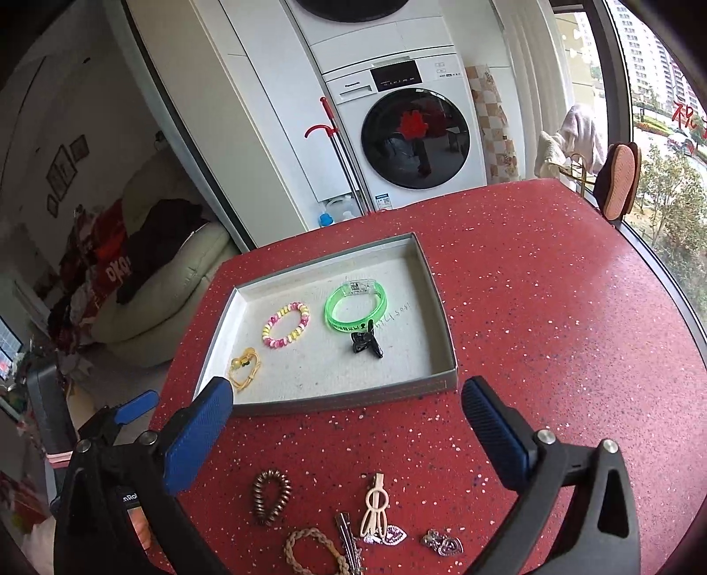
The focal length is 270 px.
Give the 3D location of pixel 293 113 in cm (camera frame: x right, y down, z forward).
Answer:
(-24.0, -85.6, 100.1)

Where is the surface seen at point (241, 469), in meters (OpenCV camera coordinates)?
(-0.110, 0.177, 0.234)

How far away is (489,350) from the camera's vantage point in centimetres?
23.6

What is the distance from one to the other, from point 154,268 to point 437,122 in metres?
1.454

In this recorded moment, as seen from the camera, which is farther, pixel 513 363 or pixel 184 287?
pixel 184 287

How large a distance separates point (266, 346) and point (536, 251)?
0.382 metres

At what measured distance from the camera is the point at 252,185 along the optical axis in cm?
96.1

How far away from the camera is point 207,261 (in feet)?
3.191

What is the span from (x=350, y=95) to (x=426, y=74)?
1.122ft

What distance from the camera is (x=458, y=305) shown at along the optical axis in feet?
0.936

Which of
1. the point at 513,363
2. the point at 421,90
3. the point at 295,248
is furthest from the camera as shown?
the point at 421,90

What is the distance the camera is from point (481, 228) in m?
0.360

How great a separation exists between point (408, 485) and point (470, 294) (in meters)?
0.213

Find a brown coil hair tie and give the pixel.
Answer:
[271, 496]

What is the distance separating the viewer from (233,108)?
2.391 feet

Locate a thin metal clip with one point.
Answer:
(349, 542)

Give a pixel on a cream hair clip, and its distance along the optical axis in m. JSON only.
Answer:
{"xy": [376, 509], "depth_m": 0.164}

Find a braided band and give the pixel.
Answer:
(312, 551)

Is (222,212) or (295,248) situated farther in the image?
(222,212)

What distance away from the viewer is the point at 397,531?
0.492 feet

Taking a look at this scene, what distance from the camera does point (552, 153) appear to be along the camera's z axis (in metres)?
0.529
